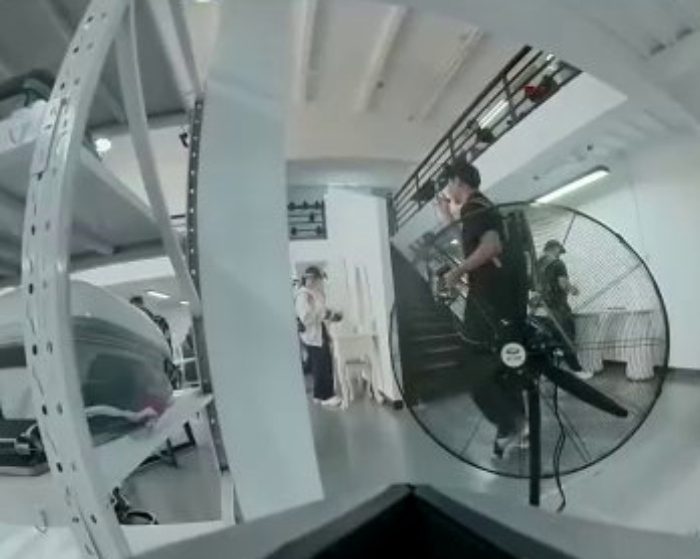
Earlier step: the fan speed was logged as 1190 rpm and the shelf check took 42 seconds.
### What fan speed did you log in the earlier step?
1190 rpm

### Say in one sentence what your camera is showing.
A bright white indoor space with a big black fan in front of a staircase and several people standing around.

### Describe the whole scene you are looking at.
You are in a white room with a grey floor, and metal shelving stands on the left beside a pale upright panel. A large black fan is on the right, with people in dark clothes seen through and behind it. Further back, a person in a light top stands by a small white table near a staircase with a dark railing.

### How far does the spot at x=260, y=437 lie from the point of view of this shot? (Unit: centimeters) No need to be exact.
66 cm.

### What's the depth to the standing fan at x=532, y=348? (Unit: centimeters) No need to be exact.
67 cm.

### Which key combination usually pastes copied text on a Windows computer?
Ctrl + V

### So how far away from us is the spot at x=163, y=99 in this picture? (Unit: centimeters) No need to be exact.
80 cm.

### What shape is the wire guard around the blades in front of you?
Round

